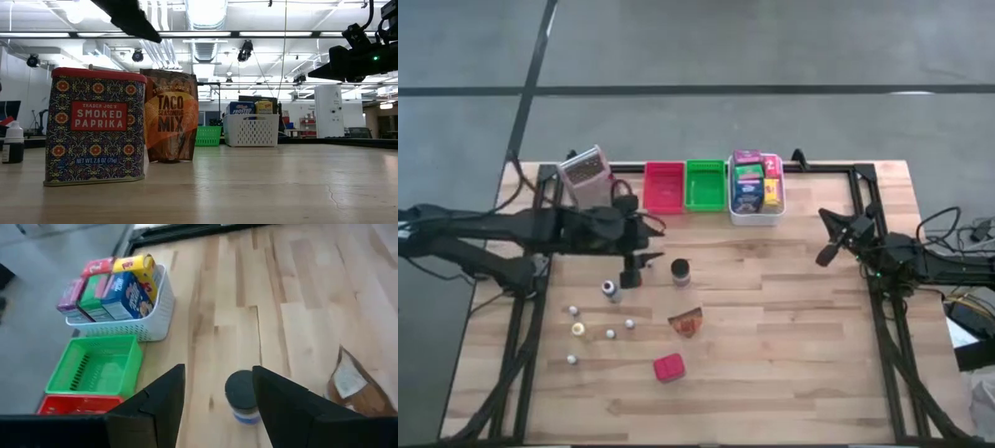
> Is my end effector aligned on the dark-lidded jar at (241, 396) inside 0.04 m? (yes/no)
no
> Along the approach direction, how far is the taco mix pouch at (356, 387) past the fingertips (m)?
The taco mix pouch at (356, 387) is 0.097 m ahead.
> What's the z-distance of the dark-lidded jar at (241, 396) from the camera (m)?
The depth is 0.216 m.
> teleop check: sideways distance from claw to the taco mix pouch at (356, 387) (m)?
Roughly 0.165 m to the right for the taco mix pouch at (356, 387).
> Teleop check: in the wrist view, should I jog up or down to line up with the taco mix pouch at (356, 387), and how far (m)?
Estimate: 0.074 m down.
